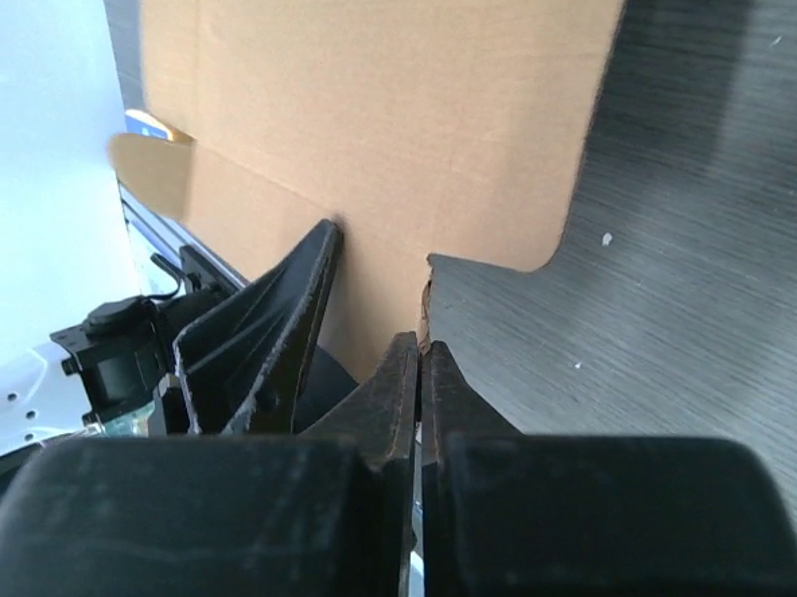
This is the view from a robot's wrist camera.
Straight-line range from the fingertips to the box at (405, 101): 0.090m.
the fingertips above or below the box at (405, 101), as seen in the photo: Below.
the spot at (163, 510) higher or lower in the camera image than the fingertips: Lower.
